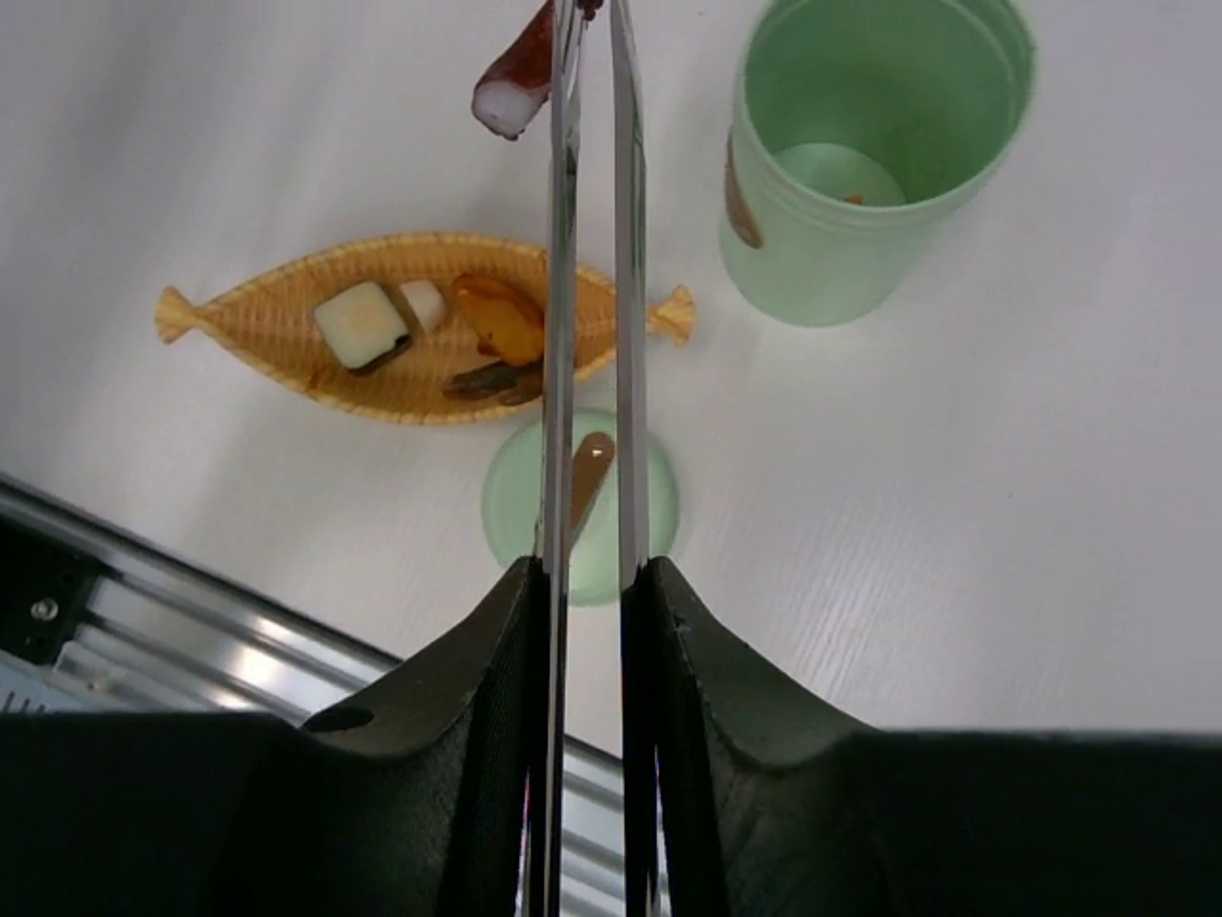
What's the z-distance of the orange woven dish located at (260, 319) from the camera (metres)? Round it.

0.42

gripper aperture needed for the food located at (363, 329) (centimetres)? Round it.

4

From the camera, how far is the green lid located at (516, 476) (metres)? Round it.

0.41

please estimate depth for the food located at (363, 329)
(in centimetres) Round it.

41

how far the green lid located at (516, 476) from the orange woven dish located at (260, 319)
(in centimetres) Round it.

17

